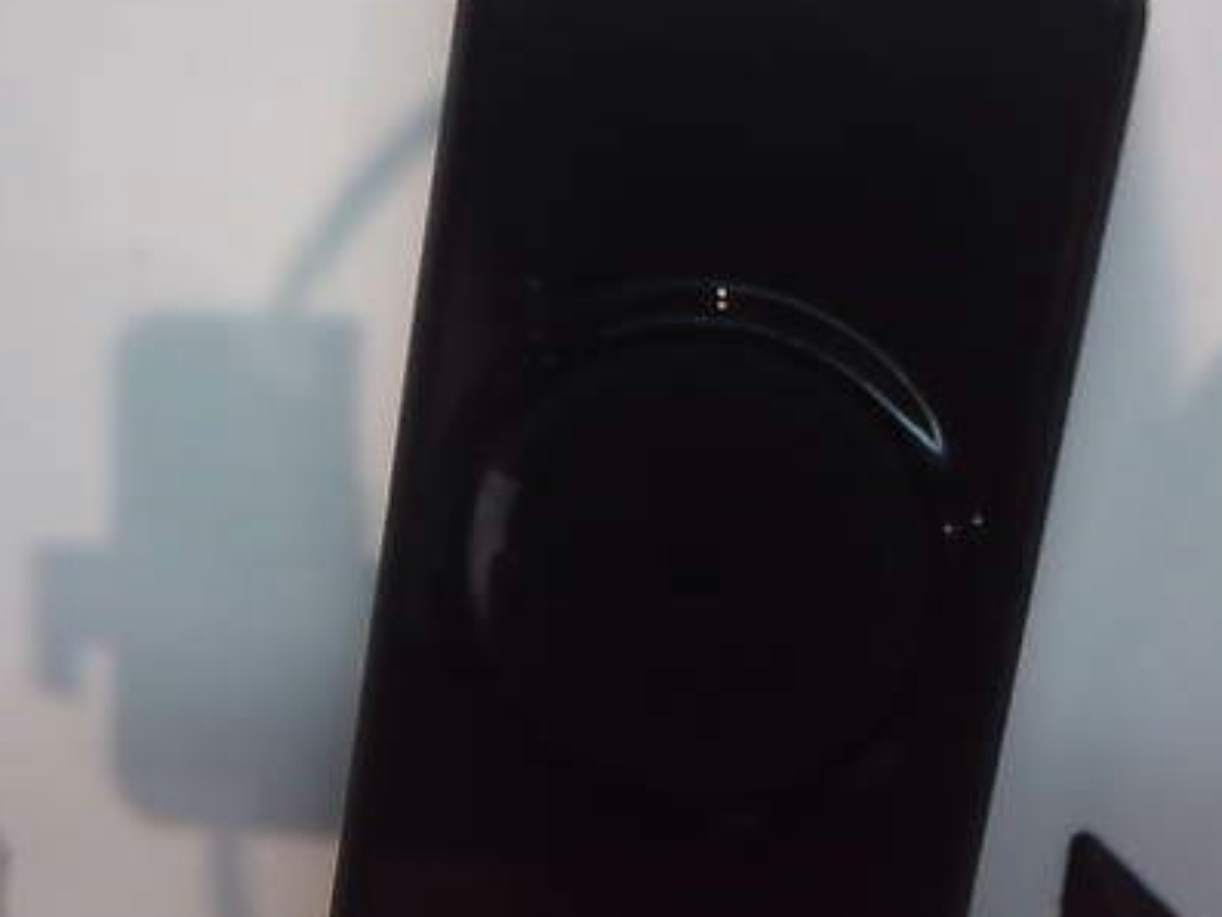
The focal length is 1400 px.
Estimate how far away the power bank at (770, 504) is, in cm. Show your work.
Actual size ≈ 7.1 cm
Opposite edges: (396, 453), (1039, 542)
Size in the image = √((1039 − 396)² + (542 − 453)²) = 649 px
Depth = focal length × actual size / size in the image = 1400 × 7.1 / 649 = 15.3 cm
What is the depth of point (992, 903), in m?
0.17
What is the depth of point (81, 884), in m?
0.18
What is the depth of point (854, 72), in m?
0.14
